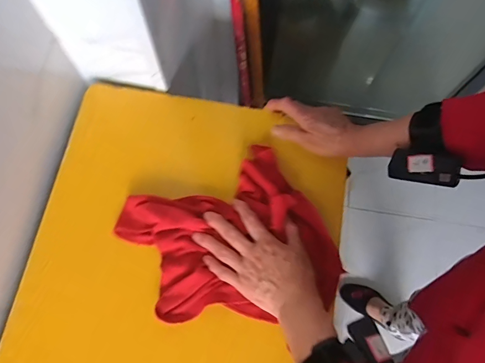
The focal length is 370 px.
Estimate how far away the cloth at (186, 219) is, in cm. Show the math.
Opposite edges: (156, 317), (335, 244)
Actual size ≈ 24.7 cm
Apparent size = √((335 − 156)² + (317 − 244)²) = 193 px
Distance = focal length × actual size ÷ apparent size = 370 × 24.7 ÷ 193 = 47.4 cm
